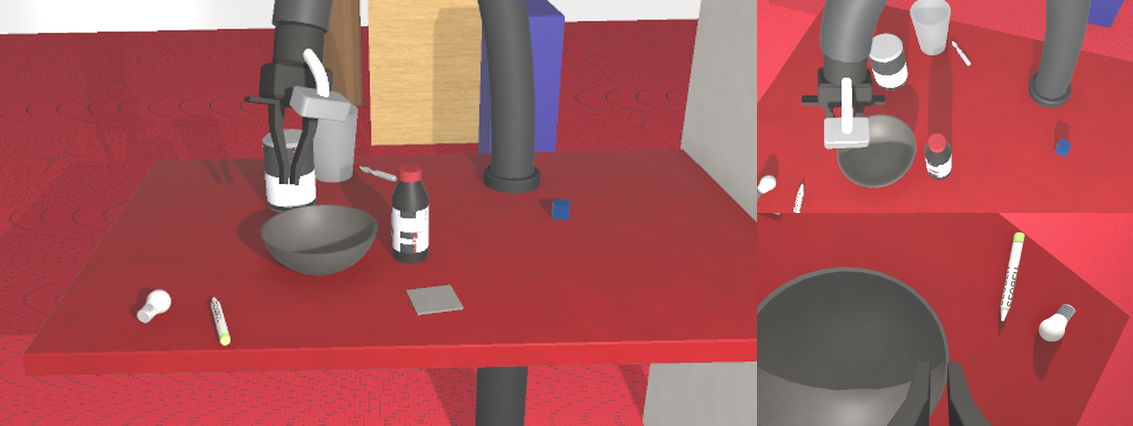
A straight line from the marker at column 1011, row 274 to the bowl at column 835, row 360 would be 0.201 metres long.
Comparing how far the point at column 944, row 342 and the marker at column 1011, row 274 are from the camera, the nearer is the point at column 944, row 342.
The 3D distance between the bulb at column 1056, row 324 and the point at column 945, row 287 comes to 0.134 metres.
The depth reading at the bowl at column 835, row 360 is 0.198 metres.
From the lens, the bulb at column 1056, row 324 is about 0.246 metres away.
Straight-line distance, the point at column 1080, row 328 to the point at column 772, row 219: 0.358 metres.
